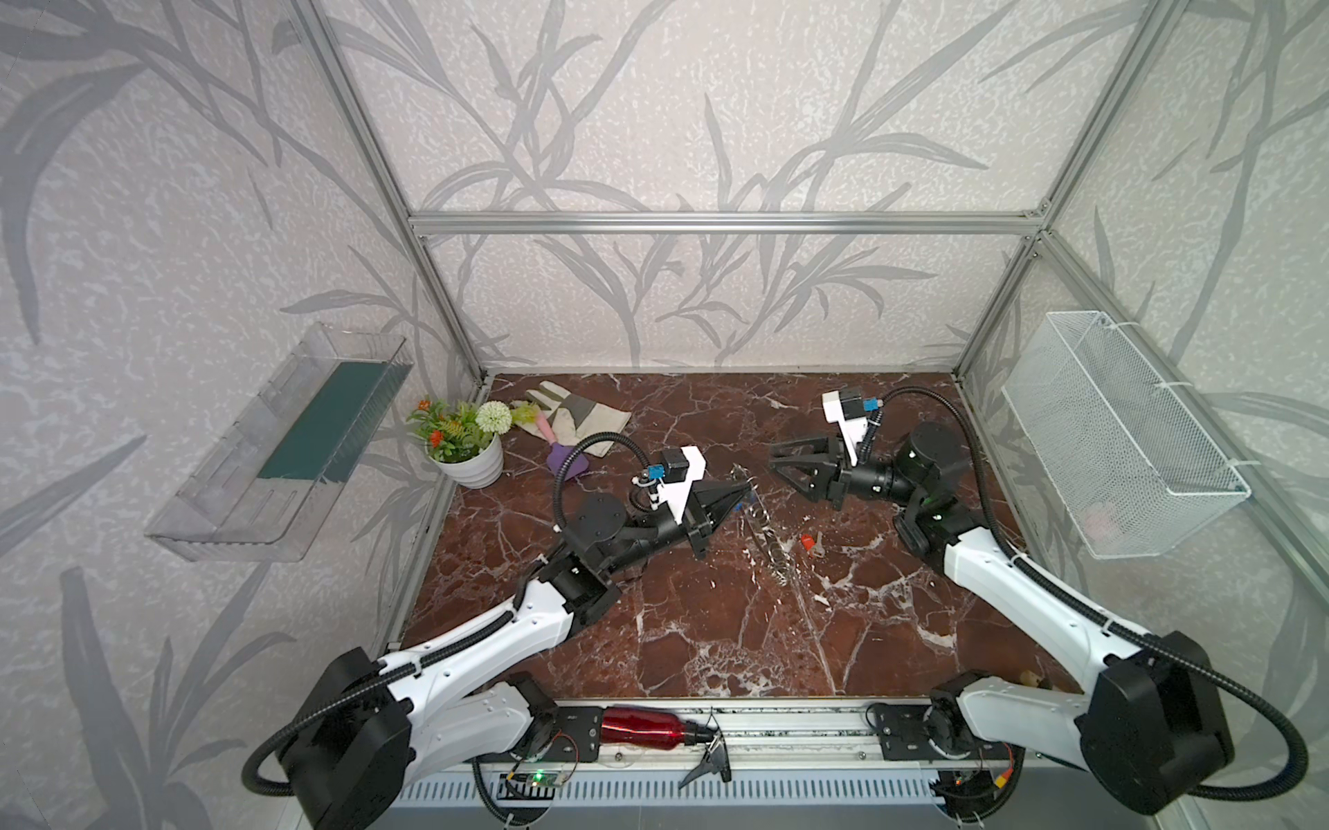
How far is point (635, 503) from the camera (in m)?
0.62
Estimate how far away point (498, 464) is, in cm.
101.3
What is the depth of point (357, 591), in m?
0.85
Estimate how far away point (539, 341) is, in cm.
121.8
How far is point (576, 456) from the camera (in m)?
0.53
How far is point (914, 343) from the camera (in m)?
1.24
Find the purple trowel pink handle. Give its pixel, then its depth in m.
(558, 454), 1.085 m
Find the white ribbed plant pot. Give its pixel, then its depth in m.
(479, 472), 0.976 m
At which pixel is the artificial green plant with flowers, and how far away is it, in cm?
(457, 431), 88.4 cm
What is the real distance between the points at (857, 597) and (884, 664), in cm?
11.1
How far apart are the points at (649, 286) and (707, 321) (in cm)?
15.9
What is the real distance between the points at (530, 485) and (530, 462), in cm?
5.1
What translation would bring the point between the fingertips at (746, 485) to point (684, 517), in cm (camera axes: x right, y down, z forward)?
-7.9, 3.0, -5.6
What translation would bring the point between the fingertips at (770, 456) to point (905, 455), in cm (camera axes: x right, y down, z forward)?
14.8, -0.7, -8.3
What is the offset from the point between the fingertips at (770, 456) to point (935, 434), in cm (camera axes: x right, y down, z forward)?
18.1, -3.2, -9.0
